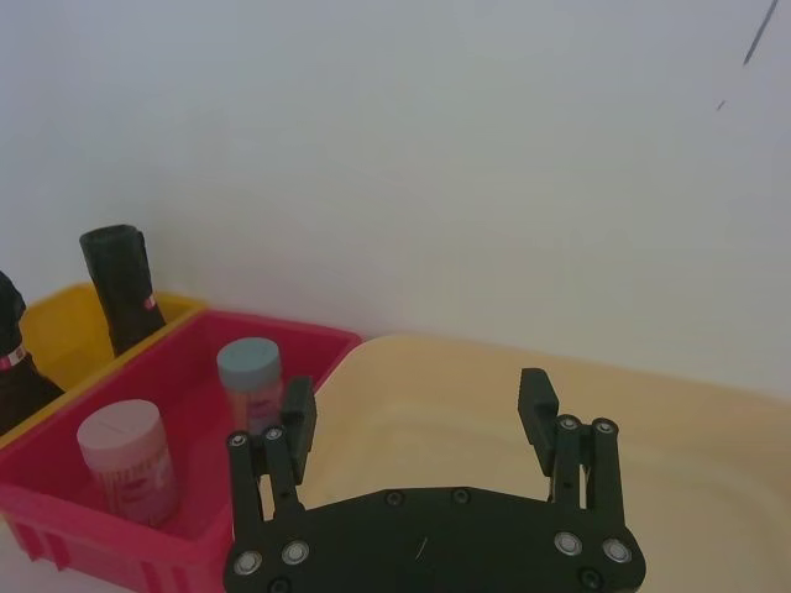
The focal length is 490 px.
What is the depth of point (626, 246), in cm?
35.6
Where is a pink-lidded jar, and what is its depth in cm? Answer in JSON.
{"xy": [121, 439], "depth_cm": 30.6}
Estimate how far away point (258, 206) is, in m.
0.449
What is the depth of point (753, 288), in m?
0.338
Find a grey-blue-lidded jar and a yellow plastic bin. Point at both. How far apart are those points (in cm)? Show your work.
Grey-blue-lidded jar: pixel (249, 361), depth ~ 38.4 cm
Yellow plastic bin: pixel (64, 326), depth ~ 52.2 cm
Gap in the image plane ~ 24.5 cm
Depth gap = 52.2 - 38.4 = 13.8 cm
Straight-line distance = sqrt(gap in the image plane**2 + depth gap**2) = sqrt(24.5**2 + 13.8**2) = 28.1 cm
